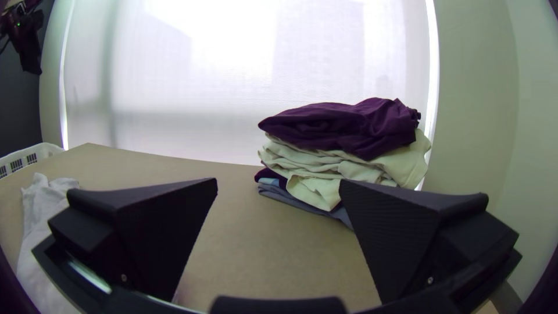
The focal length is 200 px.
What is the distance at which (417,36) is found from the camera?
0.536 metres

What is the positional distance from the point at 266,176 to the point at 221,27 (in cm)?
49.4

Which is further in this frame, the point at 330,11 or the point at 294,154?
the point at 330,11

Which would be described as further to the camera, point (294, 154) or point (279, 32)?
point (279, 32)

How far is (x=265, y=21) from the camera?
0.564m

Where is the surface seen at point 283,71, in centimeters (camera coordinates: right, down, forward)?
(1.3, -18.9, 59.6)

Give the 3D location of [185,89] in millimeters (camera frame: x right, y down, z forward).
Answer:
(-322, -149, 621)

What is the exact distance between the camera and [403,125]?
243 mm

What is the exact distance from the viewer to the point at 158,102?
0.636 metres

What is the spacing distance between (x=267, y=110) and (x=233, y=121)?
4.62 inches

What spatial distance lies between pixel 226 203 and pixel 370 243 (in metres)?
0.335

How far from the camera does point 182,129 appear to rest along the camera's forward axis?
649 mm

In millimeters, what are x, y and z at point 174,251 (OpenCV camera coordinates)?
(-42, 47, 61)

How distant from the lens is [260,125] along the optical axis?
39.3 centimetres

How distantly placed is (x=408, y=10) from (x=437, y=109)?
0.386 meters

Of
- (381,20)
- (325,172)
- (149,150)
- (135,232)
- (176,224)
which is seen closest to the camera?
(135,232)

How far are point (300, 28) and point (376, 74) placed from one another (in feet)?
0.941

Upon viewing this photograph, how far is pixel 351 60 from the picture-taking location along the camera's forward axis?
57.6 cm

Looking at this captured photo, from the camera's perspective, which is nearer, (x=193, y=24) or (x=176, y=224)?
(x=176, y=224)

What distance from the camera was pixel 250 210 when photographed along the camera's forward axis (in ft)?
1.130

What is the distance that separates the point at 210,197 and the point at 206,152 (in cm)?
60.6

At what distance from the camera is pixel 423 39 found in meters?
0.537

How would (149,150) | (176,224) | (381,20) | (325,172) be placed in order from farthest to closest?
(149,150)
(381,20)
(325,172)
(176,224)
